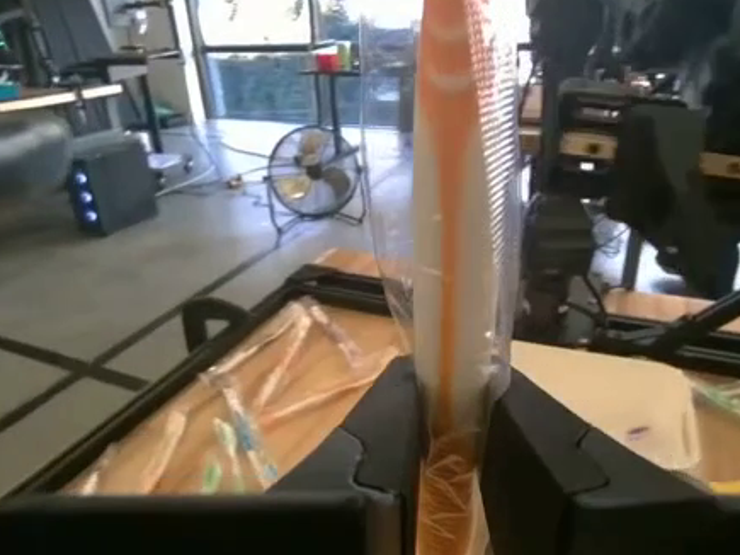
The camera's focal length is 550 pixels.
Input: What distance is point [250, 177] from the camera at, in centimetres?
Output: 464.3 centimetres
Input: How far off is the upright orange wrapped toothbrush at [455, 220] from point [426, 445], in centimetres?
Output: 3.9 centimetres
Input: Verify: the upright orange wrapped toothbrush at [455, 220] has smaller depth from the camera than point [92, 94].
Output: Yes
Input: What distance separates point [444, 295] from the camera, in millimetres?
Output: 88 millimetres
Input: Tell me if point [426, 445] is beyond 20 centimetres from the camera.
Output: No
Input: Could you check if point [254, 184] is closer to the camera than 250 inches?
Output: Yes
